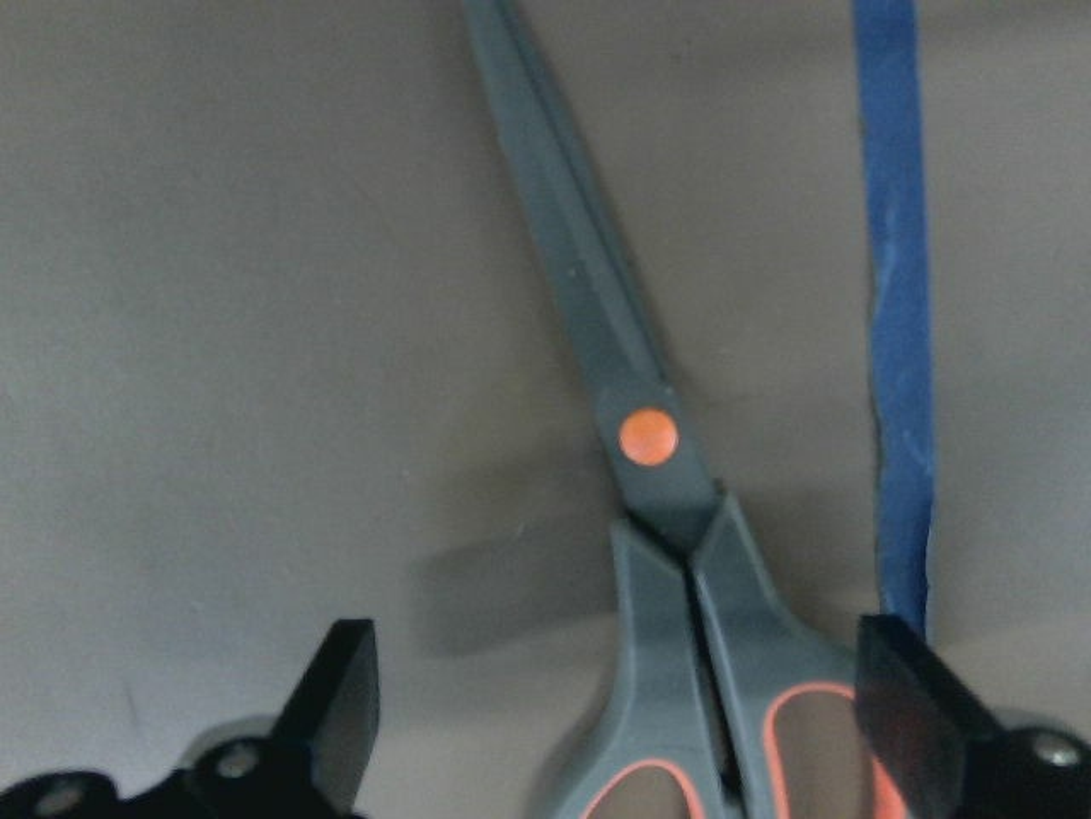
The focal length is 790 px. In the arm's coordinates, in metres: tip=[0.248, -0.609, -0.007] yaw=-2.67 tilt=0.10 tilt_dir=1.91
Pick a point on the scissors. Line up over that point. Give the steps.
Scissors: at (703, 609)
Spot straight below the gripper: (611, 694)
Error right in the picture ≈ 0.016 m
Error up in the picture ≈ 0.024 m
Picture right, in the arm's axes = (cos(yaw), sin(yaw)) = (cos(-2.67), sin(-2.67)) = (-0.891, -0.454)
Picture up, in the arm's axes = (-sin(yaw), cos(yaw)) = (0.454, -0.891)
Move = error right × picture right + error up × picture up = 0.016 × (-0.891, -0.454) + 0.024 × (0.454, -0.891) = (-0.003, -0.029) m
Target = tip + move = (0.248, -0.609) + (-0.003, -0.029) = (0.245, -0.638) m
Length of the move = √((-0.003)² + (-0.029)²) = 0.029 m
Lined up already (within 0.02 m)? 0.029 ≥ 0.02, so no
